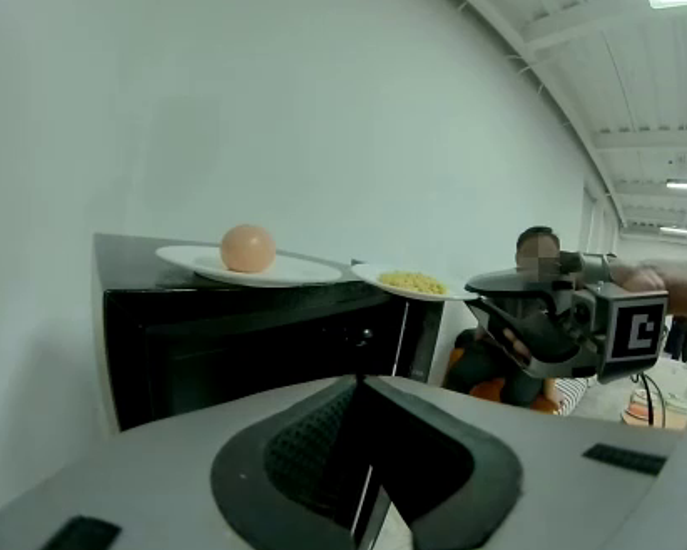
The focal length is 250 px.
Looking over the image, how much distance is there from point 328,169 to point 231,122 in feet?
1.361

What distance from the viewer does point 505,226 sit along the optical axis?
5.402 ft

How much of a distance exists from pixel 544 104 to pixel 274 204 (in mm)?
2709

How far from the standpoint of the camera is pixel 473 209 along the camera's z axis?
1.443 m

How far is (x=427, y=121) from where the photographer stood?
3.819 ft

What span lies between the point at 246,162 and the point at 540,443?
0.984 metres

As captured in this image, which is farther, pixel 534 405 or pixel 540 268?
pixel 534 405

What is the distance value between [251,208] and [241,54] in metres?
0.606

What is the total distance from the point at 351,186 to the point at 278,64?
592 mm

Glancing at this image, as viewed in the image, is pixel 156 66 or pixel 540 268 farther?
pixel 156 66

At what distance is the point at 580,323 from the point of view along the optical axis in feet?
0.546

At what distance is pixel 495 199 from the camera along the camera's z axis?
1.536m

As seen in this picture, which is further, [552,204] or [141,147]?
[552,204]

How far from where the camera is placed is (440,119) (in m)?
1.201

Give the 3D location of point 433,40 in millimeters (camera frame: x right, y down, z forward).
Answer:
(525, -1391, 1086)

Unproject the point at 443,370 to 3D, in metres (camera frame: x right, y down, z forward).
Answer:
(0.662, 0.648, 1.574)

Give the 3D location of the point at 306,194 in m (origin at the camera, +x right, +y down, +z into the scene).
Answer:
(-0.147, -0.316, 0.959)

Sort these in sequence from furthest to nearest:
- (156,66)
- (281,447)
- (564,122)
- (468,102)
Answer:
1. (564,122)
2. (468,102)
3. (156,66)
4. (281,447)

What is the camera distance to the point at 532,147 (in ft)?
5.496

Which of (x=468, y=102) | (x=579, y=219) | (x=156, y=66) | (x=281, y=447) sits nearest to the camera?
(x=281, y=447)

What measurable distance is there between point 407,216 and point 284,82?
82.0 cm

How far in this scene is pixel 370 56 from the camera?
37.40 inches

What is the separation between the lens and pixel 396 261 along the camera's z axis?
1.232m
